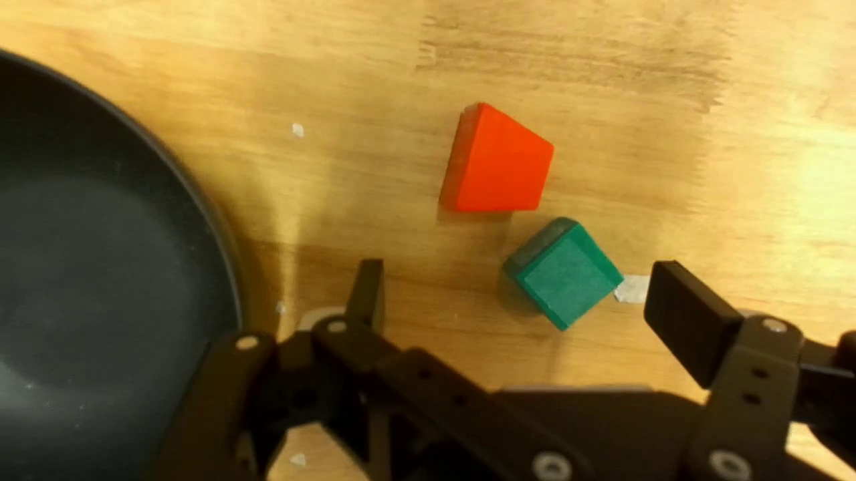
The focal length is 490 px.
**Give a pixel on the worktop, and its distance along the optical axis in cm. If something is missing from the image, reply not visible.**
(x=354, y=133), 21 cm

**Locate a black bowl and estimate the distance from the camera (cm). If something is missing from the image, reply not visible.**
(x=100, y=268), 21 cm

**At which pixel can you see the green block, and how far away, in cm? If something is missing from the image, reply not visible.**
(x=566, y=274), 20 cm

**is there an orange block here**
Yes.

